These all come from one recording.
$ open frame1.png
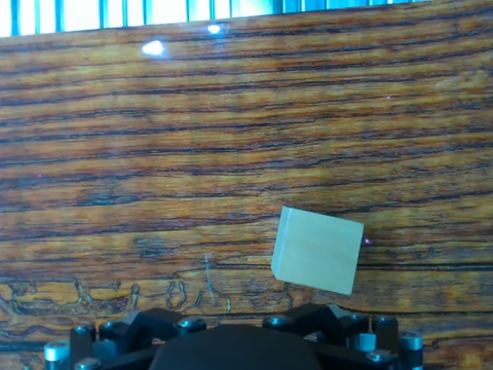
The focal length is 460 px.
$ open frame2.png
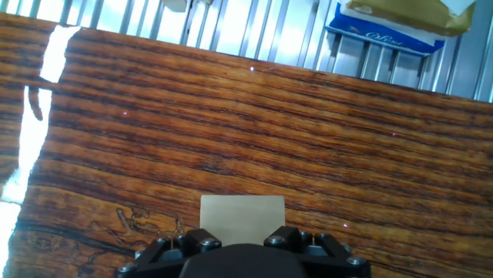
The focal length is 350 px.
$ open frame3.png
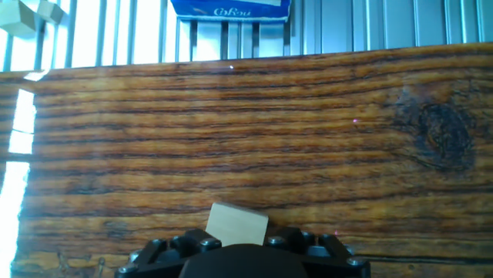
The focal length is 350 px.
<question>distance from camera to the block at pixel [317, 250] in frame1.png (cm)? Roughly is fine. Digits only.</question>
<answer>37</answer>
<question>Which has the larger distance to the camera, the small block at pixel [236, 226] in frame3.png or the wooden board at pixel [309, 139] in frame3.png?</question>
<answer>wooden board</answer>
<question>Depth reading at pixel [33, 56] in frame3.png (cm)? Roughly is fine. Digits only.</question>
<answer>45</answer>
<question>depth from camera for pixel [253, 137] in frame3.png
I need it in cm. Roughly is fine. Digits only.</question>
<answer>43</answer>
